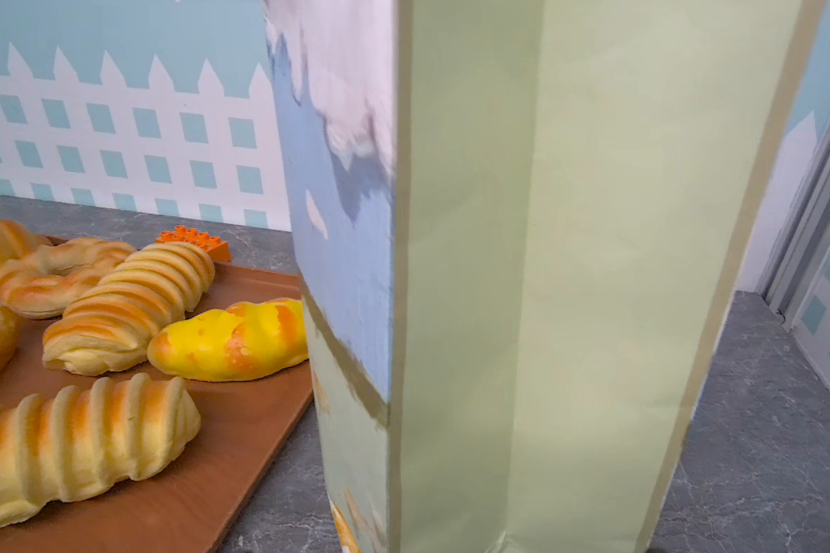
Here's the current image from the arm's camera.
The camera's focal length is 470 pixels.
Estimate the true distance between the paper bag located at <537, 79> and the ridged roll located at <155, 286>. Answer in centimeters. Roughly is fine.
Approx. 34 cm
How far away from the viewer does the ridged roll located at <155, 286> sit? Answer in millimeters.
Approx. 351 mm
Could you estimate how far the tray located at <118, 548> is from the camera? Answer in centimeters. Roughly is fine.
Approx. 23 cm
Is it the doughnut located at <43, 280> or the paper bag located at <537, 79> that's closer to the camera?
The paper bag
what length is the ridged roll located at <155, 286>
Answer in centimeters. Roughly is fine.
Approx. 13 cm
